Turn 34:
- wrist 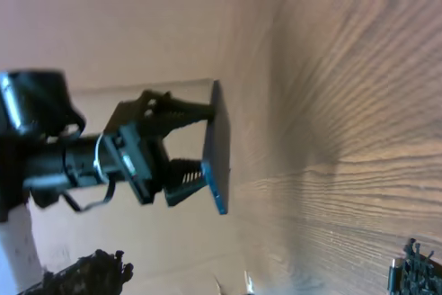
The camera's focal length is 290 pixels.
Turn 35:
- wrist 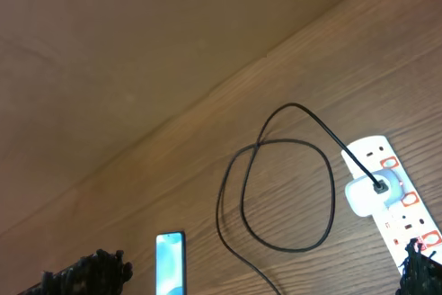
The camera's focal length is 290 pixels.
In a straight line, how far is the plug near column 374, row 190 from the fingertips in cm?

approximately 30.9 cm

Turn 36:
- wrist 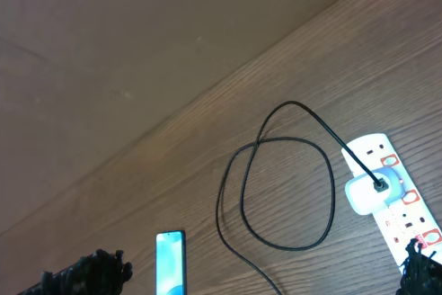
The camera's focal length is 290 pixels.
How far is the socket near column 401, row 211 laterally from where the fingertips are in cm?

17.7 cm right

